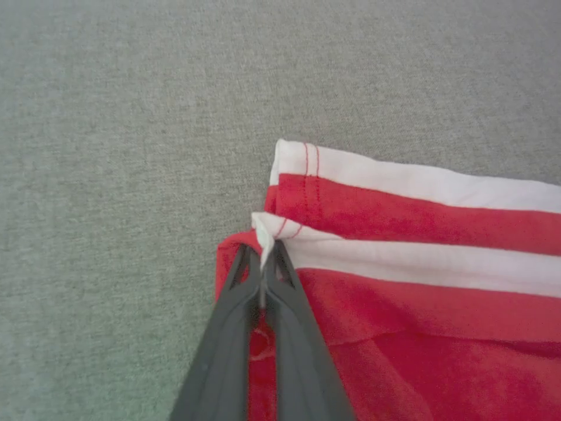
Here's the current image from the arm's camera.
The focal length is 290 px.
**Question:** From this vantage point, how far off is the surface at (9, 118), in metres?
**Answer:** I'd estimate 0.130 m.

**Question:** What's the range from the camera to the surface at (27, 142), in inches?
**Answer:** 5.0 in, roughly.

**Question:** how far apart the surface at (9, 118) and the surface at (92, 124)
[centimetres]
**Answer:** They're about 4.0 cm apart.

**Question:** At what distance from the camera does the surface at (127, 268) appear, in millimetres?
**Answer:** The surface at (127, 268) sits about 116 mm away.

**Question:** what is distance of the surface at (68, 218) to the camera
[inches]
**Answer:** Depth: 4.7 in.

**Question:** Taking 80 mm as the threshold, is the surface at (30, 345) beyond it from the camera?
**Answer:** yes

